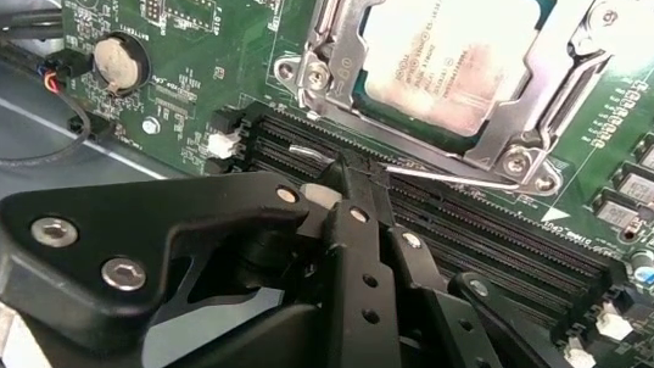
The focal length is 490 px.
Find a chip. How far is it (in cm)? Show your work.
Location: (447, 53)
Endpoints: (368, 18), (525, 76)
Apparent size = sqrt((525 - 368)^2 + (76 - 18)^2) = 167 px
Actual size ≈ 4.8 cm
Depth = focal length * actual size / apparent size = 490 * 4.8 / 167 = 14.1 cm
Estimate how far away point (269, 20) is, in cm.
16.0
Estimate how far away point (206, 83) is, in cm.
18.2
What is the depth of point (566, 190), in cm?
15.5
